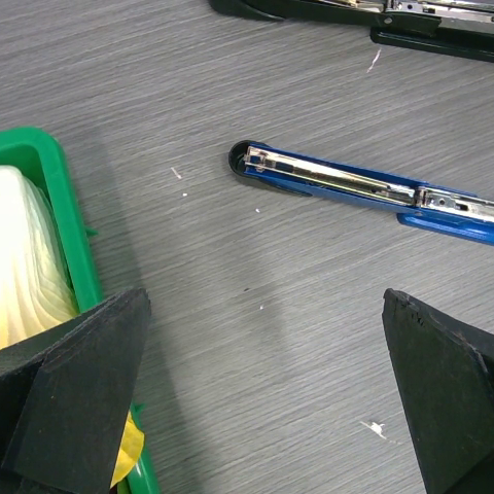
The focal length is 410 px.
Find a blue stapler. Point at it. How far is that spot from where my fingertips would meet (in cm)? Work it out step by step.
Where the fingertips would meet: pixel (264, 298), depth ~ 14.9 cm
Blue stapler: pixel (427, 206), depth ~ 29.7 cm
Ahead = object depth - fingertip depth = 29.7 - 14.9 = 14.8 cm
Right of the fingertips ~ 11.7 cm
Down from the fingertips ~ -5.0 cm
Distance = sqrt(ahead**2 + right**2 + down**2) = sqrt(14.8**2 + 11.7**2 + (-5.0)**2) = 19.5 cm
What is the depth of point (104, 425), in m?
0.11
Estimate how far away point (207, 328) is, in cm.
29.5
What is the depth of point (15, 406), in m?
0.07
